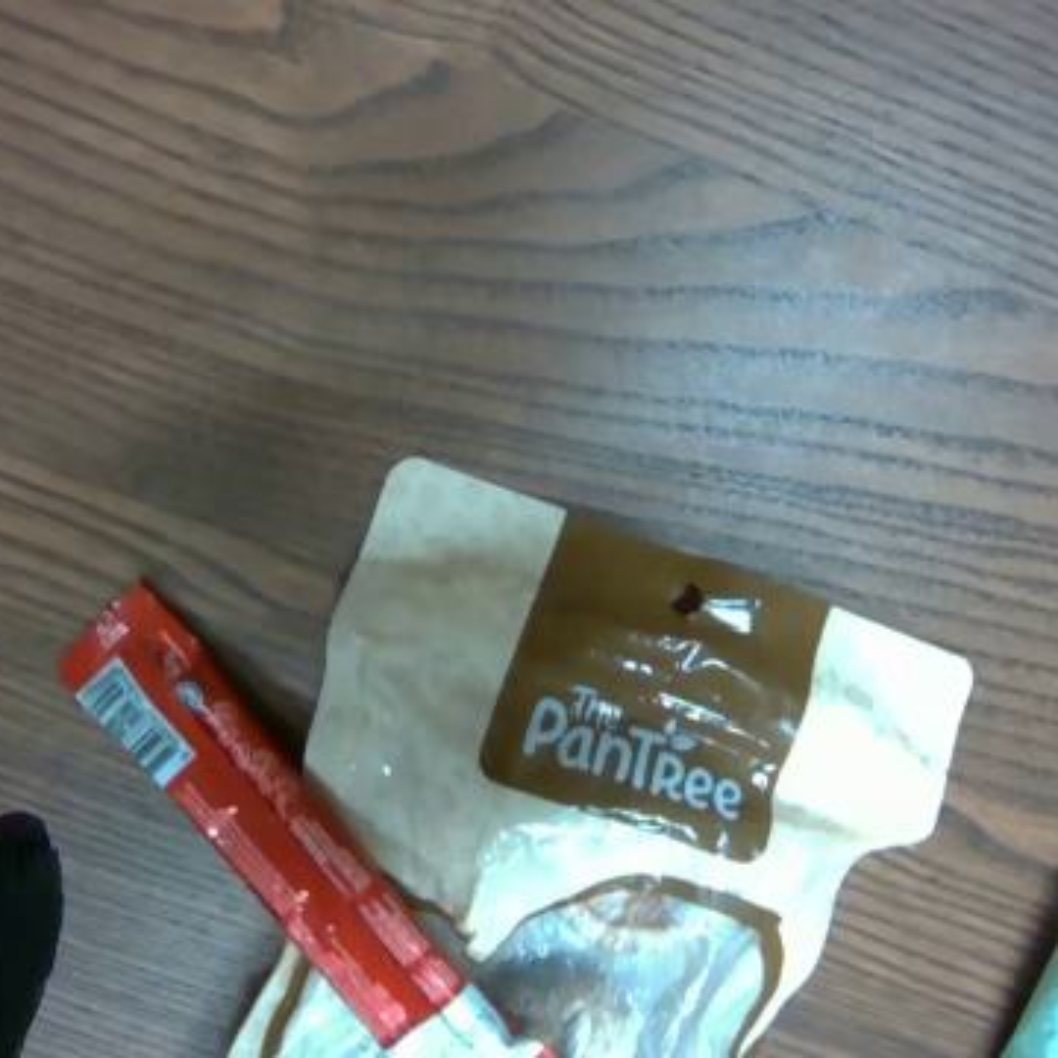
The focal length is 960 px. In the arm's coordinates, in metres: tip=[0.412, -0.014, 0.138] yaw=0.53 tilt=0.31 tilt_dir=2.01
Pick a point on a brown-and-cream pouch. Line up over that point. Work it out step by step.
Brown-and-cream pouch: at (624, 736)
Spot straight below the gripper: (526, 596)
Offset right in the picture ~ 0.023 m
Offset up in the picture ~ -0.030 m
Picture right, in the arm's axes = (cos(yaw), sin(yaw)) = (cos(0.53), sin(0.53)) = (0.863, 0.506)
Picture up, in the arm's axes = (-sin(yaw), cos(yaw)) = (-0.506, 0.863)
Move = offset right * picture right + offset up * picture up = 0.023 * (0.863, 0.506) + (-0.030) * (-0.506, 0.863) = (0.035, -0.014) m
New position = tip + move = (0.412, -0.014) + (0.035, -0.014) = (0.447, -0.028) m
Distance to move = sqrt(0.035**2 + (-0.014)**2) = 0.038 m
Lined up before moving (within 0.02 m)? 0.038 >= 0.02, so no
